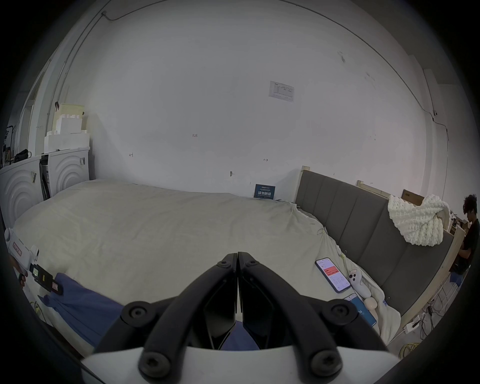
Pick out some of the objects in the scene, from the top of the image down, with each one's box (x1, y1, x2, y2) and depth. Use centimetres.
dark blue sign: [254, 184, 275, 200], 123.7 cm
smartphone: [315, 258, 351, 293], 34.8 cm

